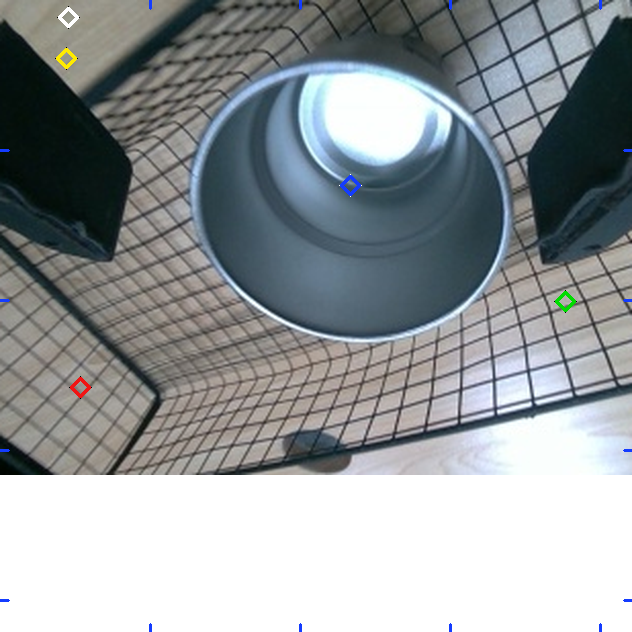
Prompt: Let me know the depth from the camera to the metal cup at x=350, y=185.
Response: I'd say 18 centimeters.

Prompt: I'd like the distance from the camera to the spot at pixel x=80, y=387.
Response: Maybe 33 centimeters.

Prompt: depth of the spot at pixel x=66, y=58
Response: It's 20 centimeters away.

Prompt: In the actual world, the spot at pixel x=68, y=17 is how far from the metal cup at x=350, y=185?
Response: Close to 13 centimeters.

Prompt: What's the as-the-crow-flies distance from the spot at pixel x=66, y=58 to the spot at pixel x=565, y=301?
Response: It's about 25 centimeters.

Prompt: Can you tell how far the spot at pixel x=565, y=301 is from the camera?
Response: The camera is 20 centimeters from the spot at pixel x=565, y=301.

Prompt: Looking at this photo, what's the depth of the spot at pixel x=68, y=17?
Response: 19 centimeters from the camera.

